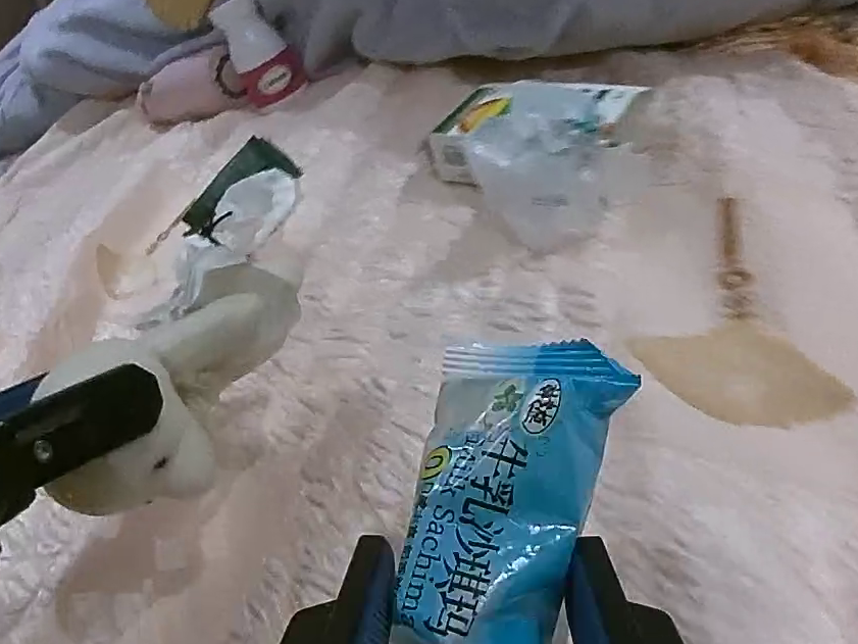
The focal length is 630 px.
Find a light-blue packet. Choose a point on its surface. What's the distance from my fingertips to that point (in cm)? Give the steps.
Where the fingertips would meet: at (472, 569), depth ≈ 12.9 cm
Light-blue packet: at (521, 415), depth ≈ 12.0 cm
Ahead = object depth - fingertip depth = 12.0 - 12.9 = -0.9 cm
Right of the fingertips ≈ 0.9 cm
Down from the fingertips ≈ -3.3 cm
Total distance = √(ahead² + right² + down²) = √((-0.9)² + 0.9² + (-3.3)²) = 3.5 cm
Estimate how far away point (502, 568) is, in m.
0.11
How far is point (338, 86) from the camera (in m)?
0.44
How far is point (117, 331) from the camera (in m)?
0.35
